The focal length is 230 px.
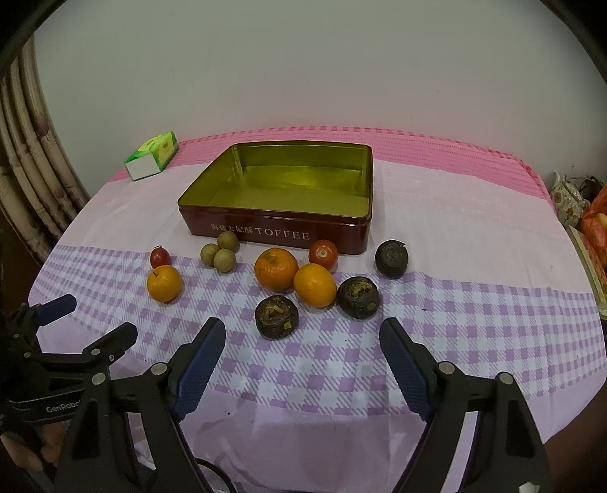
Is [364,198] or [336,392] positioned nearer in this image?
[336,392]

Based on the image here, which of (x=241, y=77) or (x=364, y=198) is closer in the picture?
(x=364, y=198)

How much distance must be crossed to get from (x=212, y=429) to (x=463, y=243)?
13.35 inches

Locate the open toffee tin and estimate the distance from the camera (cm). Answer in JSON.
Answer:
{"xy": [280, 235], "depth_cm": 25.3}

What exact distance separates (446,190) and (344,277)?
24.1cm

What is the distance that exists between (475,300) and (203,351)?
25.3cm

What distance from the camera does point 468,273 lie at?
21.8 cm

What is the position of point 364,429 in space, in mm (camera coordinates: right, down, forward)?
(48, 133, 140)

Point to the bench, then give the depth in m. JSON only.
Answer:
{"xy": [456, 212], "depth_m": 0.282}

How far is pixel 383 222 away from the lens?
0.277 metres

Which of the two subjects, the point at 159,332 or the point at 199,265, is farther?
the point at 199,265

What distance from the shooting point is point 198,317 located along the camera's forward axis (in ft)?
0.708

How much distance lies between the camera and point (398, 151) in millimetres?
401

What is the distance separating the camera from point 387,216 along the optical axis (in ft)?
0.928

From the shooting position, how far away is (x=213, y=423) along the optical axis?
0.150 m

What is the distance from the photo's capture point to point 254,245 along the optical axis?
10.70 inches

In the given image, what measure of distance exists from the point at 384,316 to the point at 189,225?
25.7cm

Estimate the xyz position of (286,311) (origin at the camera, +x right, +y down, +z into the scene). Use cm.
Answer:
(-1.3, 4.6, 19.3)

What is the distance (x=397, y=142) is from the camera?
42.3 centimetres

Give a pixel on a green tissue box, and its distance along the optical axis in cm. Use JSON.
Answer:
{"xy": [152, 161], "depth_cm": 42.7}
